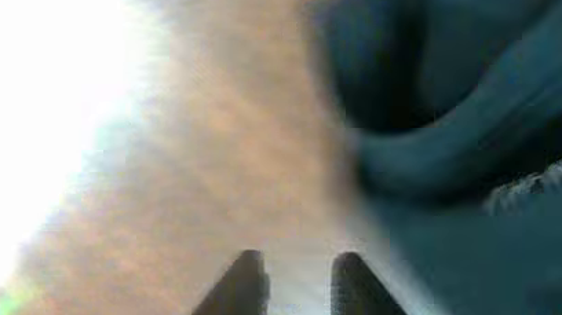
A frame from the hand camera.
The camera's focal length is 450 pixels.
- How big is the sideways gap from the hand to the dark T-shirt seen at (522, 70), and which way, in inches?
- right 3.2 in
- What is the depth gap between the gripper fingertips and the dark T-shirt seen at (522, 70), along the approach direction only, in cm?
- about 8.1 cm
